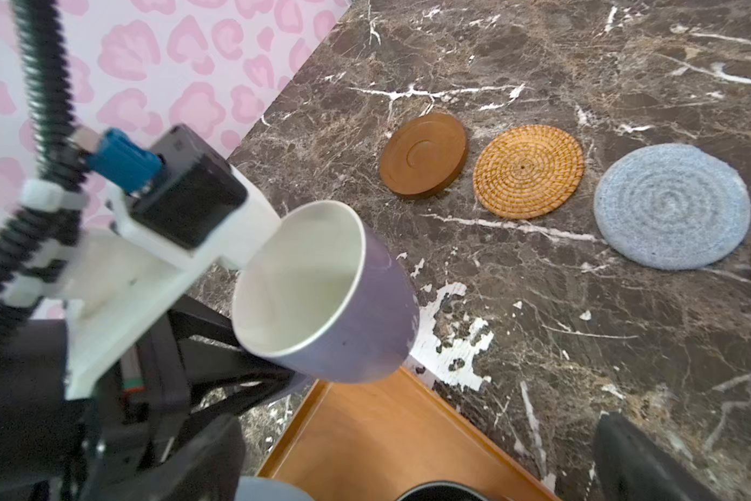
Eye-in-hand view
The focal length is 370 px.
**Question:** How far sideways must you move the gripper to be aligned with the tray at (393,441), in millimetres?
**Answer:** 15 to the left

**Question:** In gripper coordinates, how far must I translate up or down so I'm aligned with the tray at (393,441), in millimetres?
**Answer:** 193 down

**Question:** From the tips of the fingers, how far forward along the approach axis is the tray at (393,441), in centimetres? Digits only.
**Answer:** 13.0

